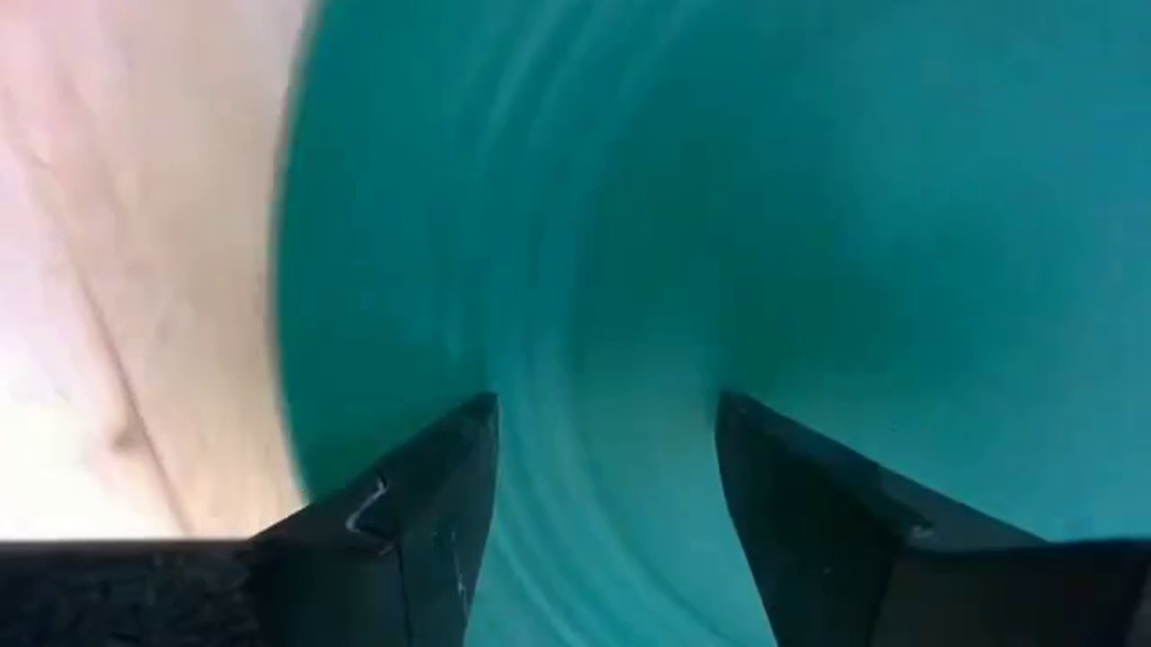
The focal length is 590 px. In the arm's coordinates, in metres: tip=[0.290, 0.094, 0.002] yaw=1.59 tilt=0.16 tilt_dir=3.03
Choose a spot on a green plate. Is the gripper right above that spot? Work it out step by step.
Green plate: at (594, 432)
Where the gripper would land: (625, 407)
Offset right in the image ≈ -0.006 m
Offset up in the image ≈ -0.006 m
Image right, in the arm's axes = (cos(yaw), sin(yaw)) = (cos(1.59), sin(1.59)) = (-0.019, 1.000)
Image up, in the arm's axes = (-sin(yaw), cos(yaw)) = (-1.000, -0.019)
Move = offset right × image right + offset up × image up = -0.006 × (-0.019, 1.000) + (-0.006) × (-1.000, -0.019) = (0.006, -0.006) m
Target = tip + move = (0.290, 0.094) + (0.006, -0.006) = (0.296, 0.088) m
Distance to move = √(0.006² + (-0.006)²) = 0.008 m
Lined up (within 0.02 m)? 0.008 < 0.02, so yes
